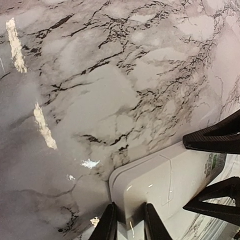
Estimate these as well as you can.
From the jaws, how far left or right is the remote at (165,175)? I need it in centimeters. Return JSON. Positive means left.
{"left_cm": -2.2}
Vertically, in the tool's frame, how far is it from the tool tip's line to the remote at (165,175)? I need it in centimeters. Return JSON. Count up as positive.
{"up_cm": 1.7}
Say the depth of the remote at (165,175). I need it in centimeters. Return JSON.
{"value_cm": 9.9}
